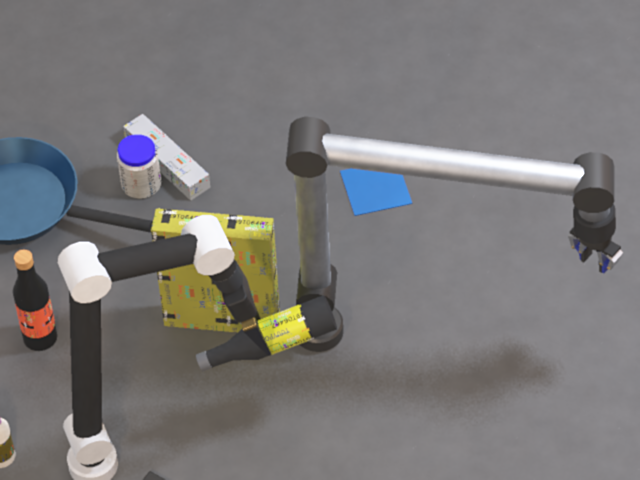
Prompt: camera to the bottle at [33, 305] distance pls
Response: 3.90m

Prompt: camera to the jar at [138, 166] distance pls
Response: 4.13m

Prompt: camera to the box at [172, 159] distance pls
Response: 4.21m

Prompt: camera to pixel [106, 6] distance pls
Response: 4.51m

